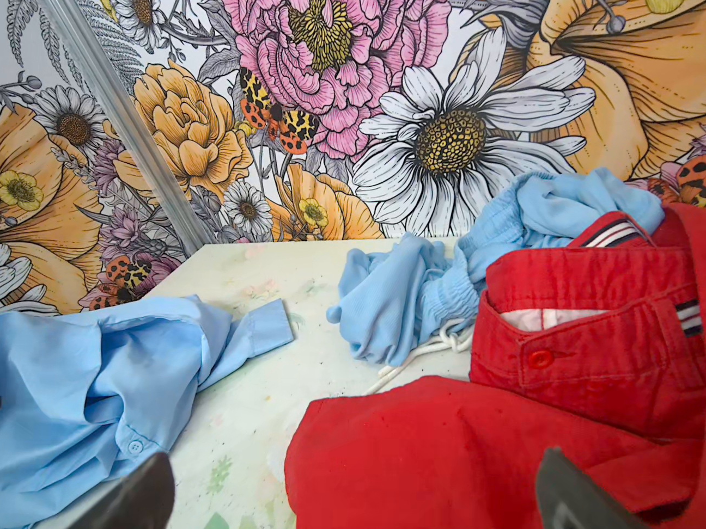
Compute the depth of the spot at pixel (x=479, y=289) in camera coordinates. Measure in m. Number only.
0.370

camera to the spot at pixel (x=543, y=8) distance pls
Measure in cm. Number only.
38.5

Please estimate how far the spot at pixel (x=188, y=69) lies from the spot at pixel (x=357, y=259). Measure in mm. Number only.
449

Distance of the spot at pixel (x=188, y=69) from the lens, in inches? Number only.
25.2

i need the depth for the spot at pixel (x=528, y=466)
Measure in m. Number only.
0.222

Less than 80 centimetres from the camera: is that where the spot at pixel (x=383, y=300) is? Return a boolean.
True

